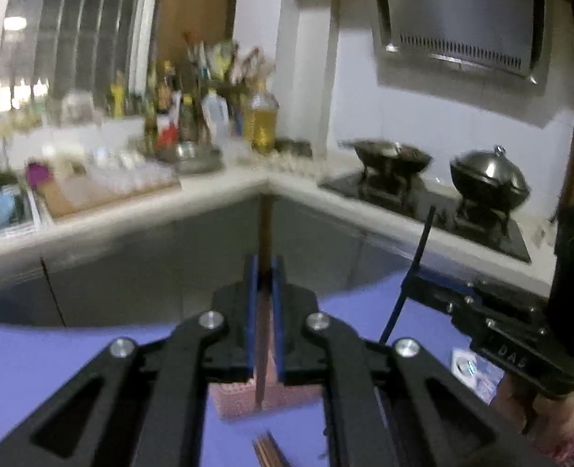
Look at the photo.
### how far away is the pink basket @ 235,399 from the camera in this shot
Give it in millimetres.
302mm

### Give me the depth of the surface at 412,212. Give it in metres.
0.839m

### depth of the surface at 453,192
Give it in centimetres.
106.5cm

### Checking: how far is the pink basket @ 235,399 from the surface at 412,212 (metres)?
0.748m

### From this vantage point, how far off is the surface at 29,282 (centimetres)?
42.9cm

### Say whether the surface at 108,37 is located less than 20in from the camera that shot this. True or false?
False

